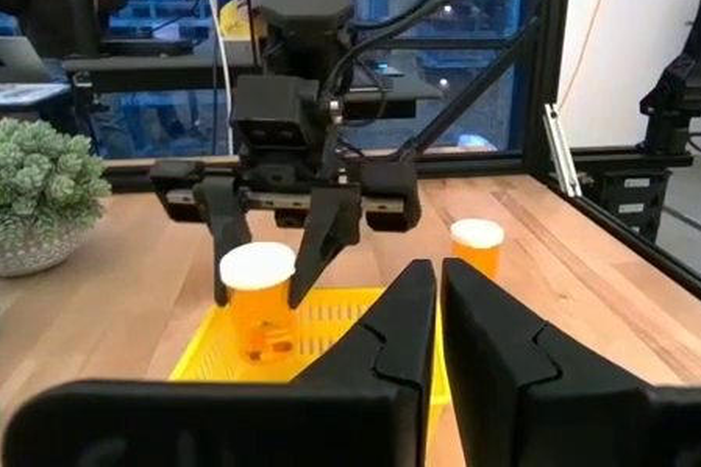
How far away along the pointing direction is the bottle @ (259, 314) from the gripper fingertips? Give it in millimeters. About 164mm
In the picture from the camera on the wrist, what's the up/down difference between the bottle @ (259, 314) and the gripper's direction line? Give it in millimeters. Down by 119mm
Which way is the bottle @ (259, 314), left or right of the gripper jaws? Left
